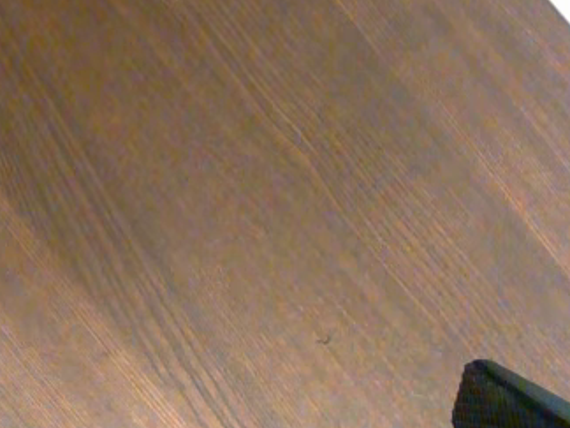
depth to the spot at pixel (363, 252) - 42.3 cm
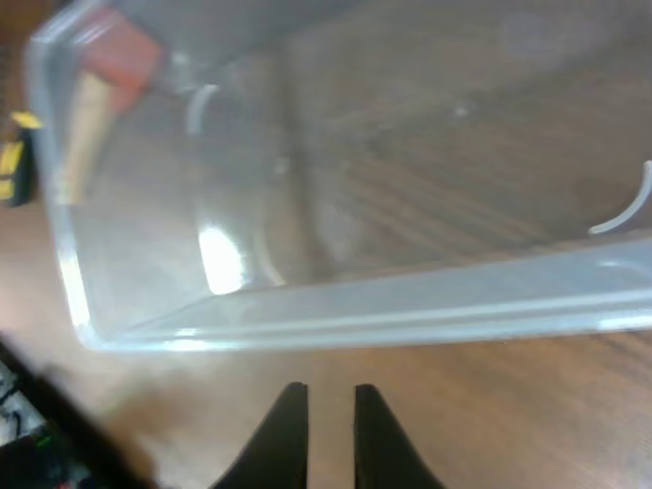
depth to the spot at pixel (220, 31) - 30.9 cm
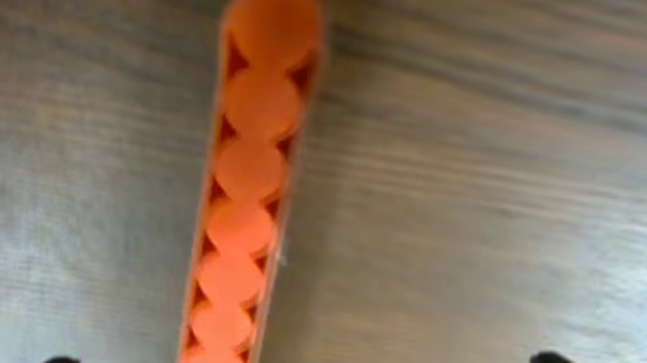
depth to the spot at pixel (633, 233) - 13.4 cm
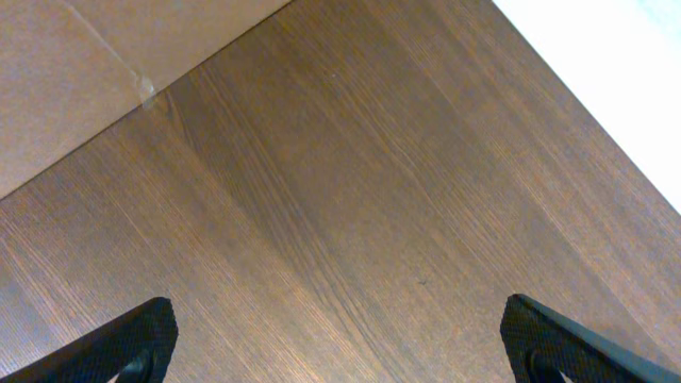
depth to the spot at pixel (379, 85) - 42.2 cm
